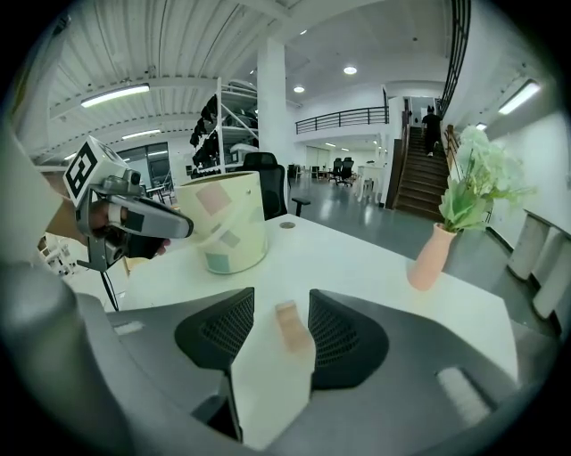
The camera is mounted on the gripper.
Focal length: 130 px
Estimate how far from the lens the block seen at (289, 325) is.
0.155 m
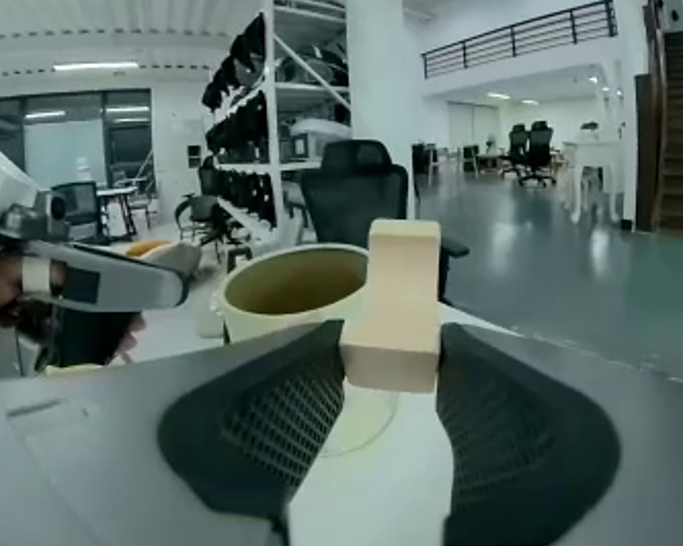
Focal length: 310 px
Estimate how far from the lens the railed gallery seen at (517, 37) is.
4.105 m
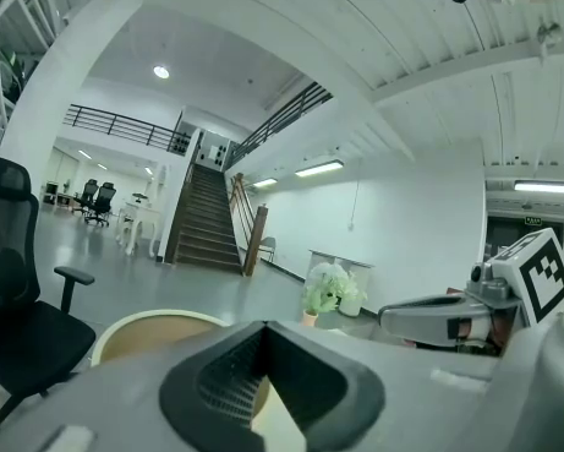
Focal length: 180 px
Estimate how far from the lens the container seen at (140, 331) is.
0.160 m
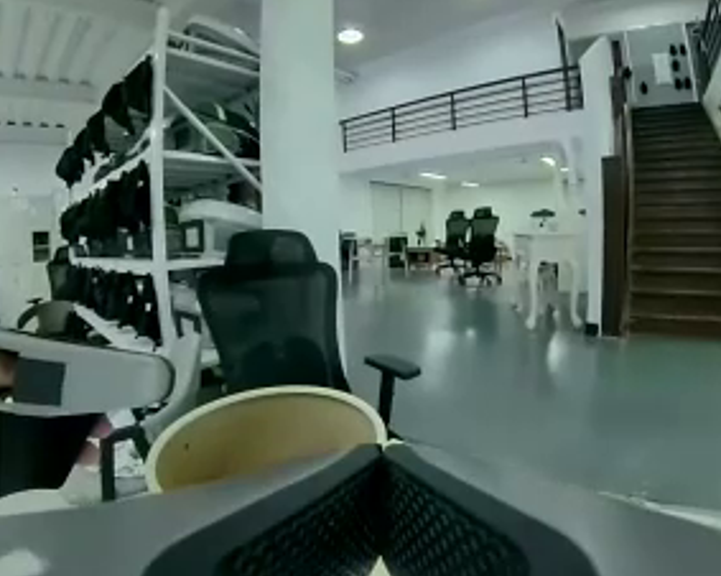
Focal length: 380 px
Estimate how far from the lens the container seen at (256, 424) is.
0.352 m
